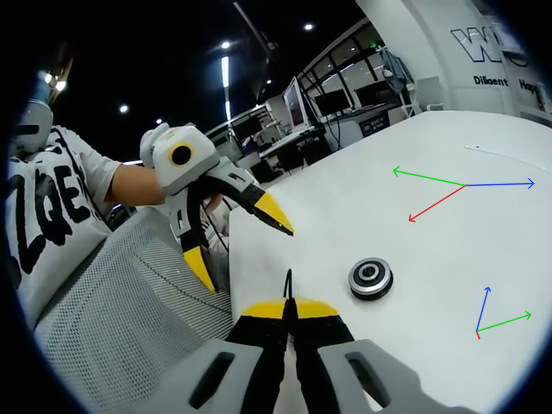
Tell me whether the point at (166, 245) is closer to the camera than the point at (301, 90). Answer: Yes.
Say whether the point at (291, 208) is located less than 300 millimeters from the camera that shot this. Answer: No.
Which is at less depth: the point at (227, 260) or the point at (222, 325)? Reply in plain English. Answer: Pretty sure it's the point at (222, 325).
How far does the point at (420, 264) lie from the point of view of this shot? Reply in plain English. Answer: Its depth is about 142 millimeters.
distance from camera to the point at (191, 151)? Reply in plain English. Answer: Looks like 173 millimeters.
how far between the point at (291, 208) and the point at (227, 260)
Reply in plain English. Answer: Estimated: 180 millimeters.
